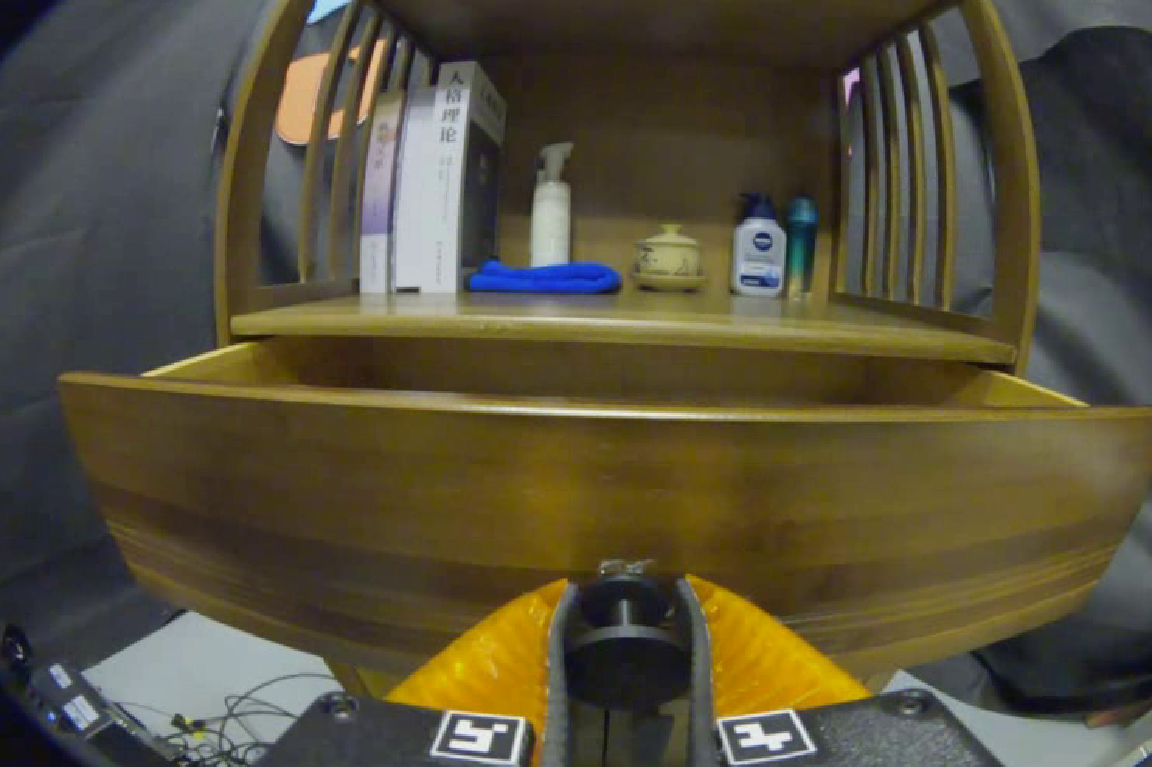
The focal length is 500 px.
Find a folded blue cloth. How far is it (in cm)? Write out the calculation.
Pixel: (544, 278)
Edges: (472, 276), (620, 280)
Size in the image = √((620 - 472)² + (280 - 276)²) = 148 px
Actual size ≈ 14.0 cm
Depth = focal length × actual size / size in the image = 500 × 14.0 / 148 = 47.3 cm
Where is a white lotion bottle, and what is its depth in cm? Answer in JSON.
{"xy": [759, 253], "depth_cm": 55.7}
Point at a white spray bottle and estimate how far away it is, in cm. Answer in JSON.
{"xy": [551, 208], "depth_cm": 52.4}
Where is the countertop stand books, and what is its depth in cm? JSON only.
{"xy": [435, 191], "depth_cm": 40.4}
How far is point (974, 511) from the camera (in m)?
0.14
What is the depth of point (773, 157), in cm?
55.5
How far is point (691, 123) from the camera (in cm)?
54.0
